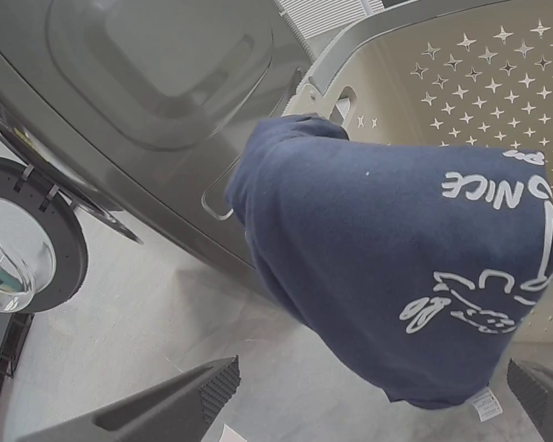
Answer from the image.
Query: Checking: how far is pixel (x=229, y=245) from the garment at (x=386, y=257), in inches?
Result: about 12.3 inches
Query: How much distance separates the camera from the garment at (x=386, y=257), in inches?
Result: about 4.3 inches
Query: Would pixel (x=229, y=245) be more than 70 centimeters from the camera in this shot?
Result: no
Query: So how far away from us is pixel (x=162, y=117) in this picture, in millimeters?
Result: about 326 millimeters
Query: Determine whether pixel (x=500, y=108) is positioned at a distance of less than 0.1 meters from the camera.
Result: no
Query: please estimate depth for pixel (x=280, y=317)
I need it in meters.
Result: about 0.565 meters
